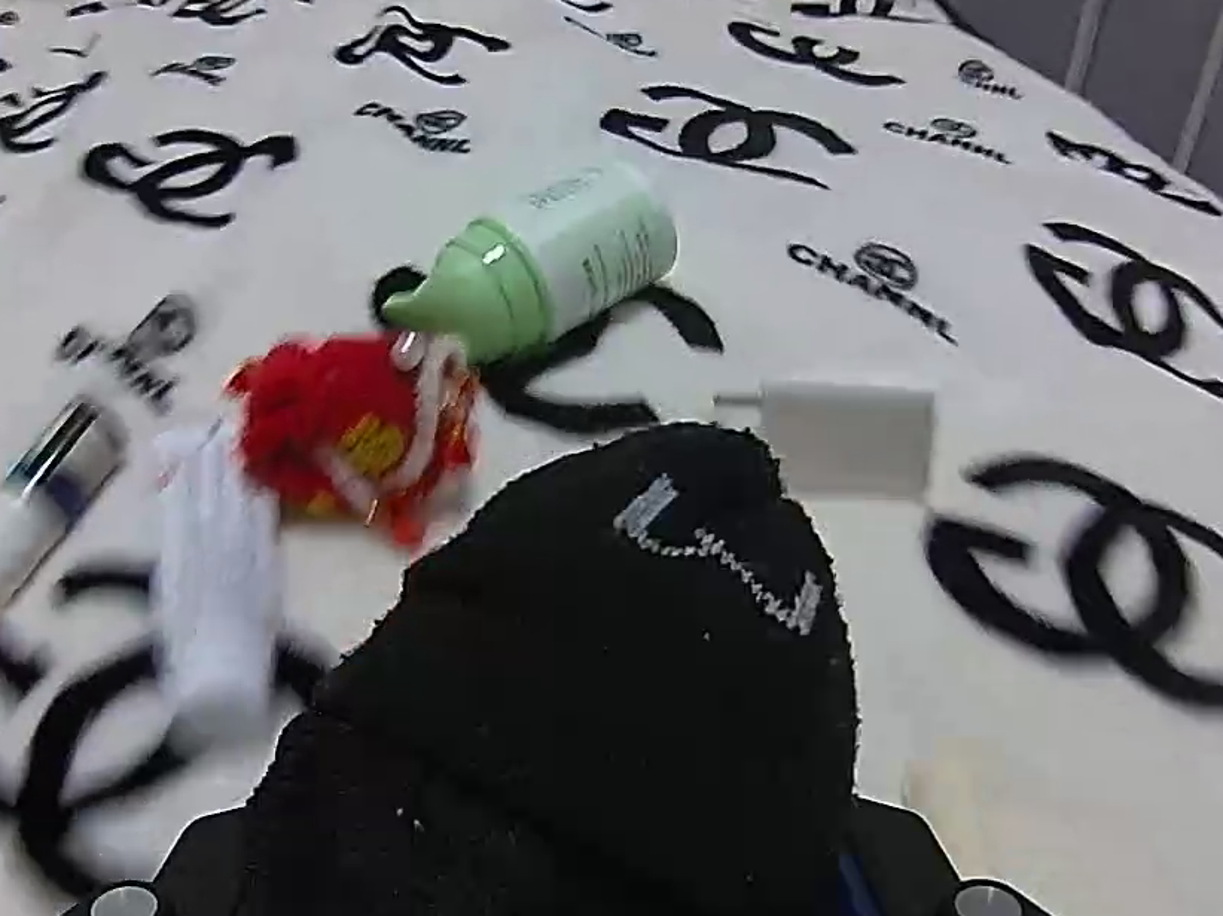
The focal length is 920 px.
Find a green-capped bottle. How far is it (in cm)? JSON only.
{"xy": [555, 255], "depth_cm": 27.6}
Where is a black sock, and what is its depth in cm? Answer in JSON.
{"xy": [600, 678], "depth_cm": 7.7}
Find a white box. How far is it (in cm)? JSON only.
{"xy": [853, 433], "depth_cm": 25.4}
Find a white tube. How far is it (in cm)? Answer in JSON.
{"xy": [213, 589], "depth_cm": 20.6}
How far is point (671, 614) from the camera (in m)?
0.079
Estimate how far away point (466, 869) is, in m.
0.072
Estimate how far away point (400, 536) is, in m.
0.234
